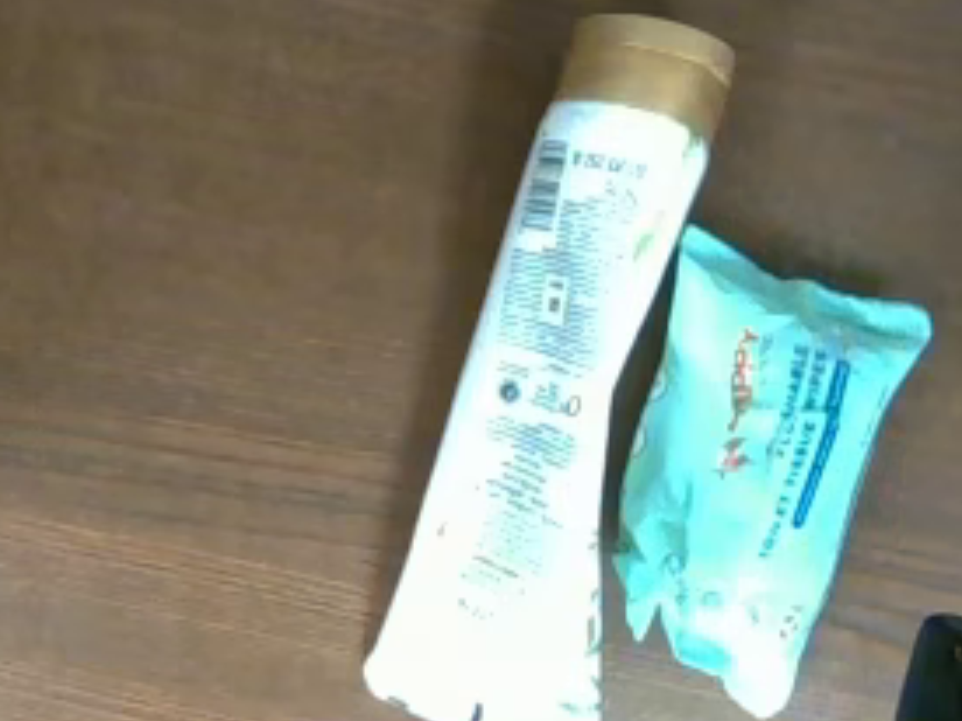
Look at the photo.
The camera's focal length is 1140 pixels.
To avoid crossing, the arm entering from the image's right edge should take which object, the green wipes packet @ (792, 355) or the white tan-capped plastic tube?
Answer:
the green wipes packet
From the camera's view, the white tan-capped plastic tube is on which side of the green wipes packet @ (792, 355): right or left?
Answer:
left
